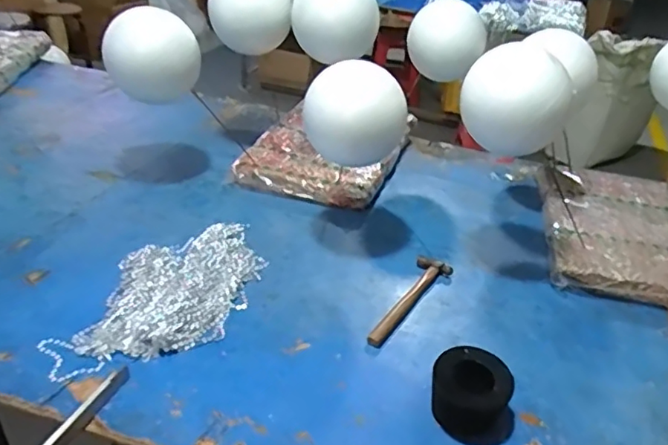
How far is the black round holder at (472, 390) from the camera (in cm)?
83.8
